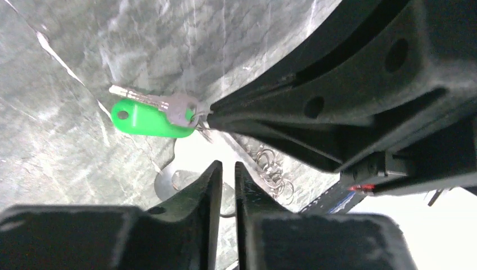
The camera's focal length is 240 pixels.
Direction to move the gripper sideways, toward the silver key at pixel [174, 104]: left.
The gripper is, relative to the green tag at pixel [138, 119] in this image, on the right.
